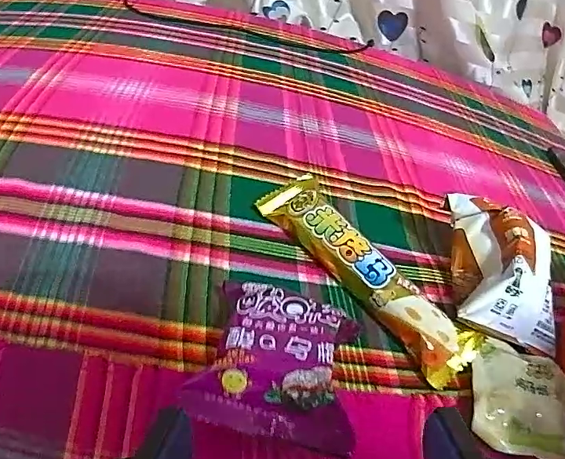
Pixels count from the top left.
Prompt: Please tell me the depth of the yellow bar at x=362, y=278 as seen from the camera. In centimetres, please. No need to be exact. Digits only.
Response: 23

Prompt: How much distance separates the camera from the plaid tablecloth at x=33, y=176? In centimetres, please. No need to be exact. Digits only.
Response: 24

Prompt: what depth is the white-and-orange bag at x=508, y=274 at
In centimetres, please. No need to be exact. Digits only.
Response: 22

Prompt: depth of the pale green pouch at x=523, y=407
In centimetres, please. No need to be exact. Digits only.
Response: 19

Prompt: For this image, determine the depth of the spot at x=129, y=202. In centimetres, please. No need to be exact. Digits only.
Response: 25

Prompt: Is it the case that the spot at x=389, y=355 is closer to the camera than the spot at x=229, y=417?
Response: no

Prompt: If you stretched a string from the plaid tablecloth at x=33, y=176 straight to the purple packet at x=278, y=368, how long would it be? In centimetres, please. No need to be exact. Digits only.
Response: 18

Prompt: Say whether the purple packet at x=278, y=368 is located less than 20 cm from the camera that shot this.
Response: yes

